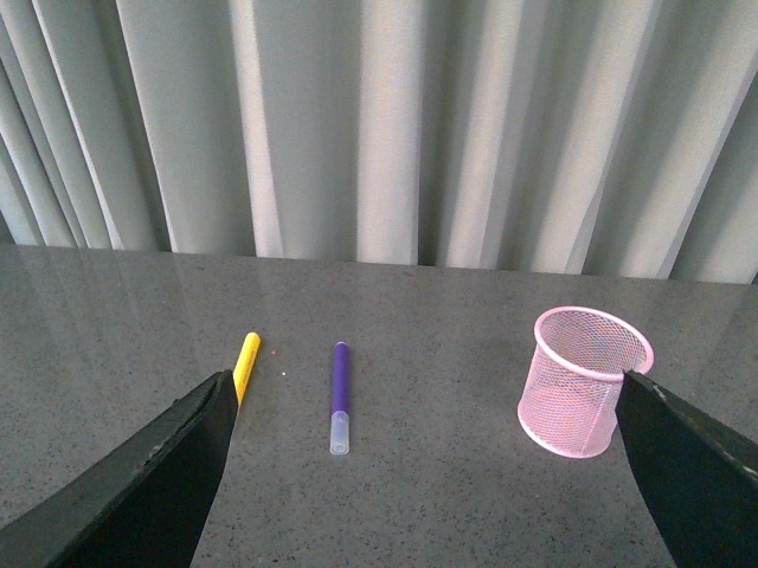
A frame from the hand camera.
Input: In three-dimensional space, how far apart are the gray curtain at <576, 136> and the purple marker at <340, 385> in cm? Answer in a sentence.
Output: I get 40.5 centimetres.
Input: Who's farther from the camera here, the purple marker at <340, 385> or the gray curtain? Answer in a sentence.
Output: My answer is the gray curtain.
